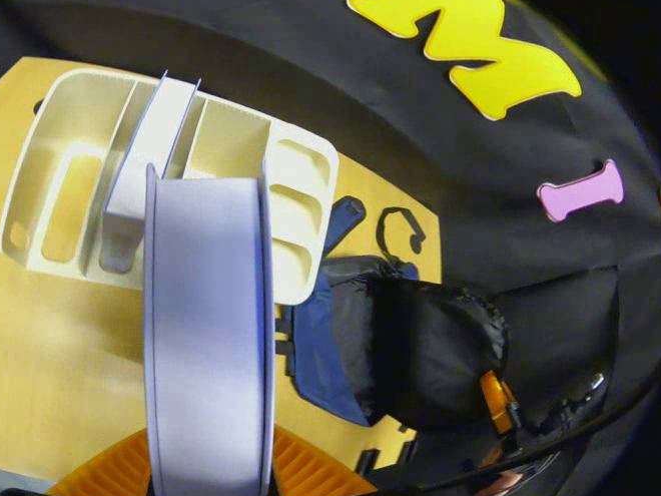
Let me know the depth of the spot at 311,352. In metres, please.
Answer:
0.519 m, roughly.
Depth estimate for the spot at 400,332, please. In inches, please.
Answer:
21.8 in.
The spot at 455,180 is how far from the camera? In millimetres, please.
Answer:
Close to 722 mm.
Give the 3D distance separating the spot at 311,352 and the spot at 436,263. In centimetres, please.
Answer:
~54.8 cm
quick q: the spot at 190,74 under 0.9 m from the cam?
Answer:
Yep.
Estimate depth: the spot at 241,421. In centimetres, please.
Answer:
It's 7.8 cm away.
